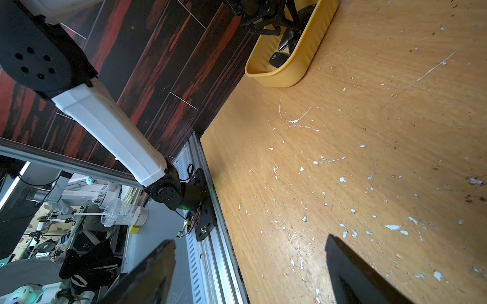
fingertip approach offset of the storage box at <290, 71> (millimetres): 315
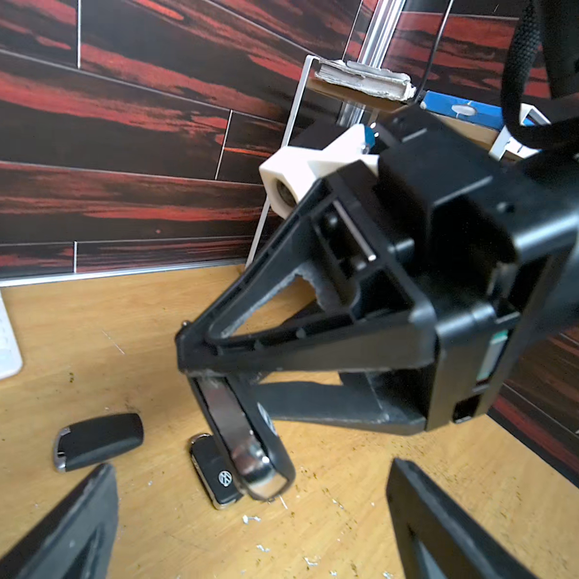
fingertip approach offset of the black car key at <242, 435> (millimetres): 10
